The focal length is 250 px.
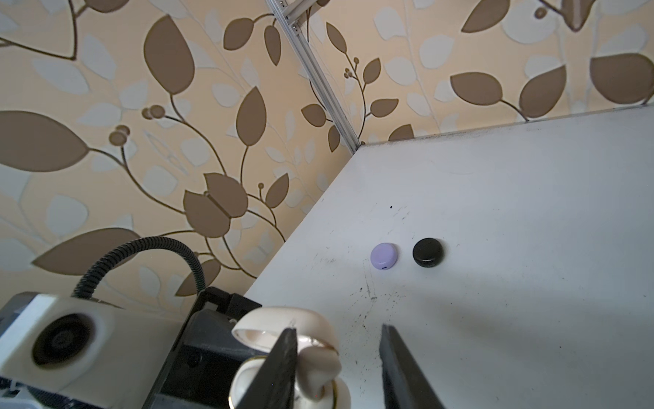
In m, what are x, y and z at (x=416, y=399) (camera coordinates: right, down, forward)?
(0.022, 0.045, 0.061)

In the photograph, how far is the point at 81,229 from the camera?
497 mm

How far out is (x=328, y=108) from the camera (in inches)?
33.12

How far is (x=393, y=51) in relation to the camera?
0.599m

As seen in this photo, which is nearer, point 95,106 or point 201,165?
point 95,106

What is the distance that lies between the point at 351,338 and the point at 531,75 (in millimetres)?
569

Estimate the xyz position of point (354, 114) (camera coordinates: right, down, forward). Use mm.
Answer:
(95, -282, 823)

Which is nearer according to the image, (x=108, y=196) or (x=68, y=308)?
(x=68, y=308)

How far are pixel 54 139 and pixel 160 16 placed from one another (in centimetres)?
30.9

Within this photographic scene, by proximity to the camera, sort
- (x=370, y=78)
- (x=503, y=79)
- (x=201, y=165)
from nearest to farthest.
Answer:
1. (x=503, y=79)
2. (x=201, y=165)
3. (x=370, y=78)

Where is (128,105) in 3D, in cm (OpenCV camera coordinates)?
(-40.6, -19.0, 52.5)

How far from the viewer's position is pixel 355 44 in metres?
0.649

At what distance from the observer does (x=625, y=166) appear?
33.1cm

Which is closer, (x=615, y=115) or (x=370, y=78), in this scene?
(x=615, y=115)

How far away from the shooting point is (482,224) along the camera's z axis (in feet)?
1.297

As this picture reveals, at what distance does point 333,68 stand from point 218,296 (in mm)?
720

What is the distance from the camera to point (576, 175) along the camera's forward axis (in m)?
0.364

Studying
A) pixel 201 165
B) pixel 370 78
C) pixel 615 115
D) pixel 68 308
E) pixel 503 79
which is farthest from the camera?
pixel 370 78

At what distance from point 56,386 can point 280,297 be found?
0.443 m

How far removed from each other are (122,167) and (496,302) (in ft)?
2.285

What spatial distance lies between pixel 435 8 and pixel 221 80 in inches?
20.15

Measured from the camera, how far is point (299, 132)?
0.784 m

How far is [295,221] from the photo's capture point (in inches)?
31.35
